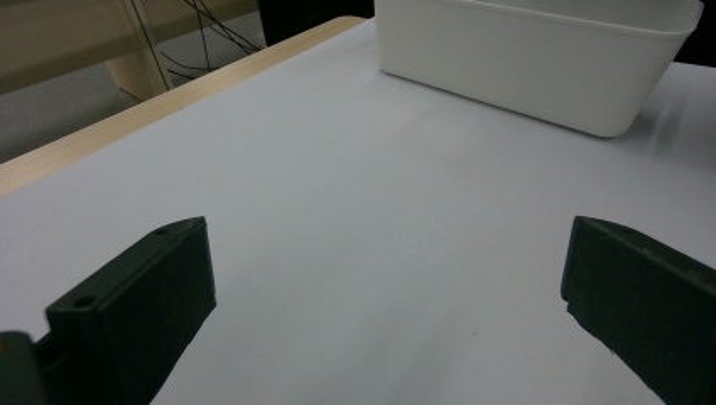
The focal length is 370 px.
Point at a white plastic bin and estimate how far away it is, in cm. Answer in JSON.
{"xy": [563, 61], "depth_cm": 30.1}
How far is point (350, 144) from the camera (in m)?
0.337
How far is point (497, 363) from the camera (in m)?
0.189
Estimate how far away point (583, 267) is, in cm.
8.9
